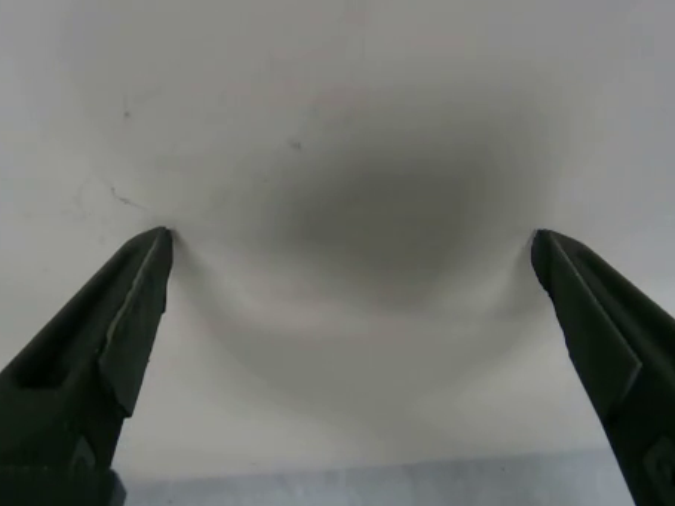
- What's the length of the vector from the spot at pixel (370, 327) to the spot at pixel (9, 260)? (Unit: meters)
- I'd say 0.117 meters.
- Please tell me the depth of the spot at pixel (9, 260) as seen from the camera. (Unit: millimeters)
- I'd say 143 millimeters.
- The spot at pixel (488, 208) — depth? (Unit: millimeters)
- That's 133 millimeters.
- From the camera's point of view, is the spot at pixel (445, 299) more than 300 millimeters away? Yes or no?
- no
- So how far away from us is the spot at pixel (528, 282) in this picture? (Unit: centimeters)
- Close to 15.5 centimeters.
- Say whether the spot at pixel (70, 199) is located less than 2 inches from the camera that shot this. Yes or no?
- no
